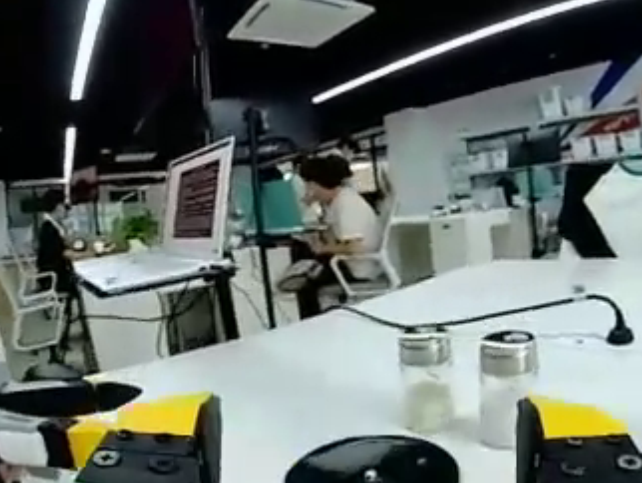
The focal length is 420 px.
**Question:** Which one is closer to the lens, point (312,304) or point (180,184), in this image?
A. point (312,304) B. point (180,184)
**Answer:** B

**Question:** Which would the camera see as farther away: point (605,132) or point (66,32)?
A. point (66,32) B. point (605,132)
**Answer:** B

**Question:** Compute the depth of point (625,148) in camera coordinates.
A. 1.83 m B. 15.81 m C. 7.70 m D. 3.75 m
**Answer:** D

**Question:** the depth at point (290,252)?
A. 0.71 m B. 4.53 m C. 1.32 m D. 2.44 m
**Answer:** D

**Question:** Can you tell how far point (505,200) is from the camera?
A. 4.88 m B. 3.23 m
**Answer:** A

